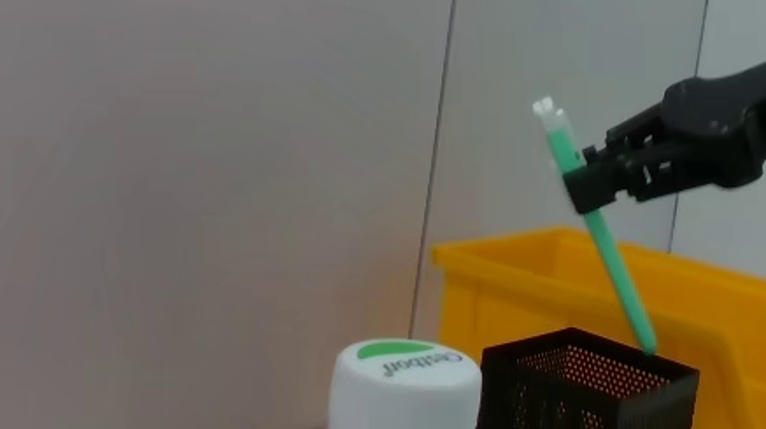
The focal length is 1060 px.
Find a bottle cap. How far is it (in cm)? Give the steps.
Pixel: (402, 394)
Endpoints: (332, 395), (478, 413)
Span in the image = √((478 - 332)² + (413 - 395)²) = 147 px
Real span ≈ 3.1 cm
Distance from the camera = focal length × real span / span in the image = 1060 × 3.1 / 147 = 22.4 cm
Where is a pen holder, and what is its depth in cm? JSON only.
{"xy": [586, 417], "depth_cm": 43.3}
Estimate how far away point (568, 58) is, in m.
0.811
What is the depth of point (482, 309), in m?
0.591
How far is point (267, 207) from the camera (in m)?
0.567
